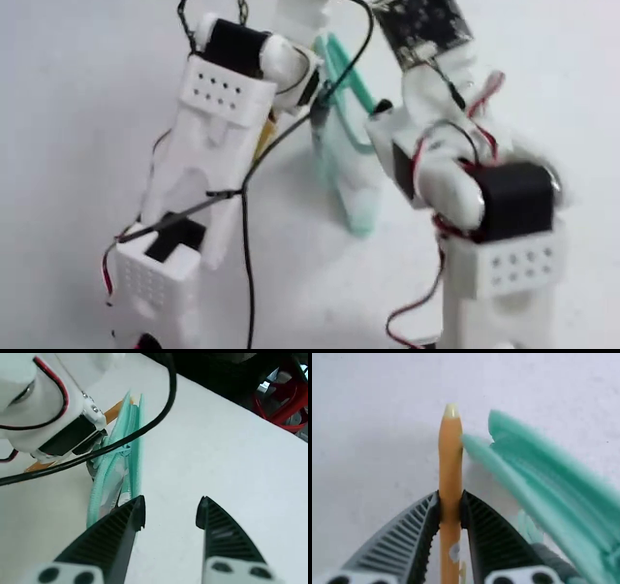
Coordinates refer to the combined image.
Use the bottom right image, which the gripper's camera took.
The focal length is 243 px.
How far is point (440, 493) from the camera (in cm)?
12.7
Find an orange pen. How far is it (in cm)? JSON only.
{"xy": [450, 450], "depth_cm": 11.9}
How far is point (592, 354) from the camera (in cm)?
24.0
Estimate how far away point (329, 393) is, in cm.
25.5
